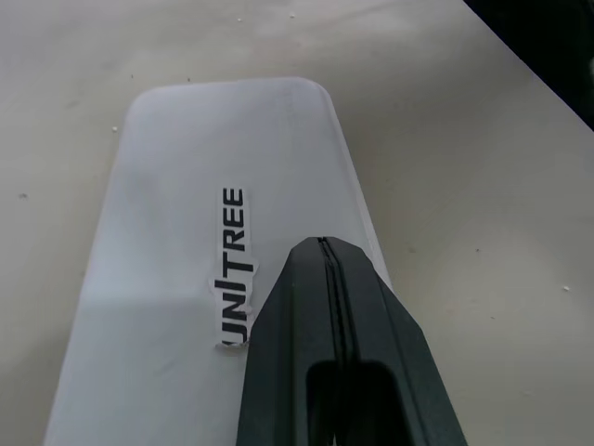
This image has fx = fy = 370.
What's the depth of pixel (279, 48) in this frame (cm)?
20.6cm
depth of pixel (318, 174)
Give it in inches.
5.2in
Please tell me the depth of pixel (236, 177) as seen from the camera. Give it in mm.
129mm
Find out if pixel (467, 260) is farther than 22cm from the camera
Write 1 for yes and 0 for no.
0
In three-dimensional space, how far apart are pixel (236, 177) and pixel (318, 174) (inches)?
1.2in
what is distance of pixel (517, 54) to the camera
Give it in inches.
7.8in
